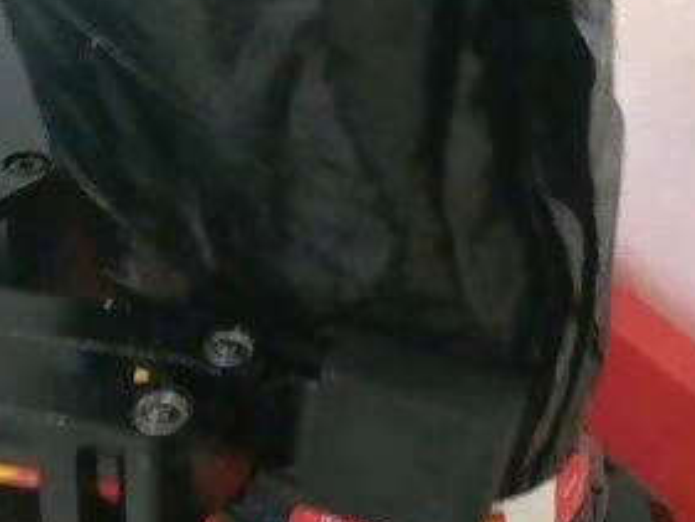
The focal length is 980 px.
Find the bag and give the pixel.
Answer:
(335, 124)

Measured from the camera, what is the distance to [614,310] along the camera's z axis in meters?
0.30

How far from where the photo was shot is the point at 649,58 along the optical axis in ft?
0.91

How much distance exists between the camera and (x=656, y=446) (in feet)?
0.95

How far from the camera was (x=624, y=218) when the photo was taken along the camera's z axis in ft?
1.01

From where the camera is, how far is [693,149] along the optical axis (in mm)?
275
